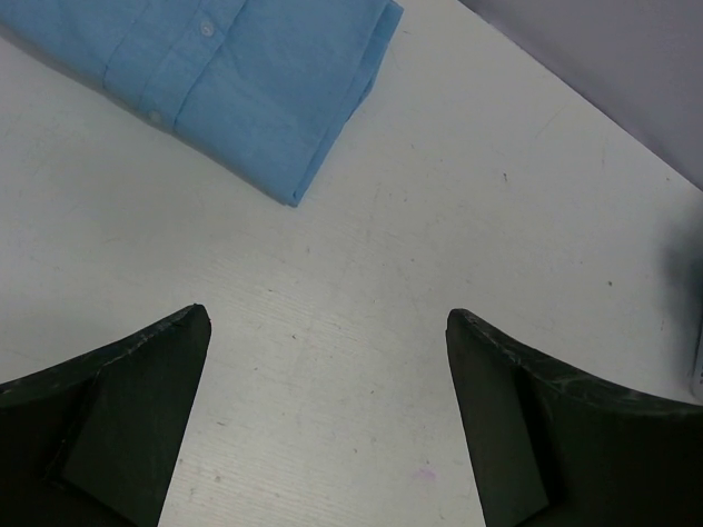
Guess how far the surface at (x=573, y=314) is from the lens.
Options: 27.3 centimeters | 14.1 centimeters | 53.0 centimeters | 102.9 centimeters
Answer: 53.0 centimeters
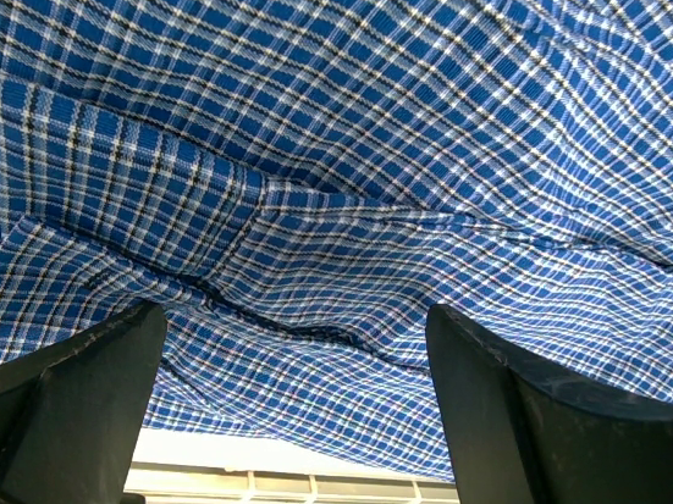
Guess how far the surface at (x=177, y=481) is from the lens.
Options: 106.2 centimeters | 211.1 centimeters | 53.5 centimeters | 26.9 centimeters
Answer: 26.9 centimeters
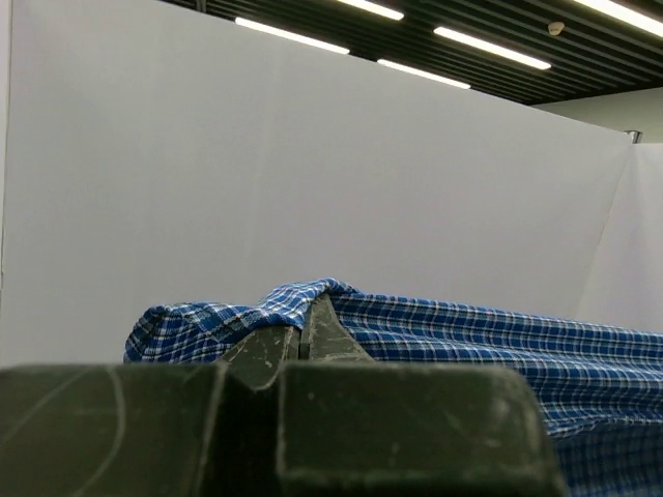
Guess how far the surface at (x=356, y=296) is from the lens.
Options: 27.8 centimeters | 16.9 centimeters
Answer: 16.9 centimeters
